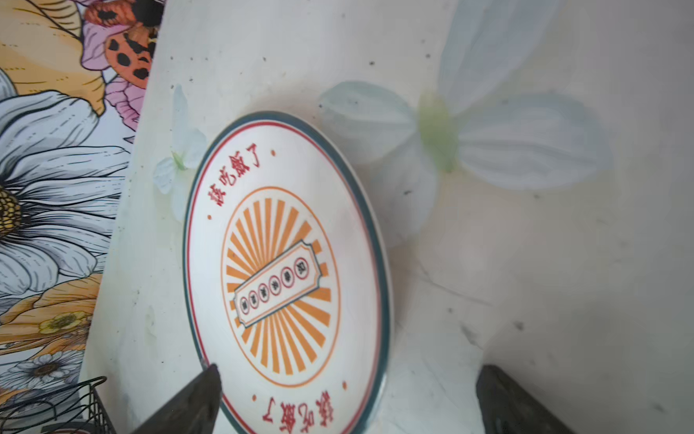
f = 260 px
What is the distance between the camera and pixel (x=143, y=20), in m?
about 0.274 m

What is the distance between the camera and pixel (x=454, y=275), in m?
about 0.100 m

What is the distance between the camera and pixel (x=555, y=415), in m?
about 0.081 m

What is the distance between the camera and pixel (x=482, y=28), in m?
about 0.095 m

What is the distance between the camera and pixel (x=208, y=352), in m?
about 0.188 m

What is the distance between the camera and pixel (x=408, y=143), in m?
about 0.112 m

